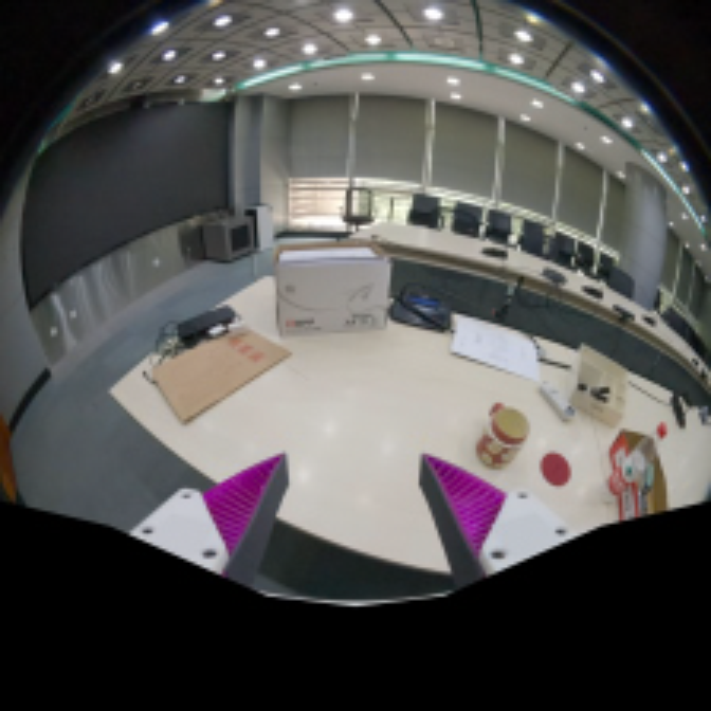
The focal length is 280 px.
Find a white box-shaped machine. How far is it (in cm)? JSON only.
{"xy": [331, 293], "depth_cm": 74.0}
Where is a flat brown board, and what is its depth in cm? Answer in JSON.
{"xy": [220, 372], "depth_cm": 64.2}
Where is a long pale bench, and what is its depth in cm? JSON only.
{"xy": [350, 414], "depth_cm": 57.5}
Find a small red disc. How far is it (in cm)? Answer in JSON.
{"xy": [557, 468], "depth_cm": 44.3}
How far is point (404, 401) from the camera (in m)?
0.613
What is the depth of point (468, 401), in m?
0.618
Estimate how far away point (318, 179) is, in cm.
446.1
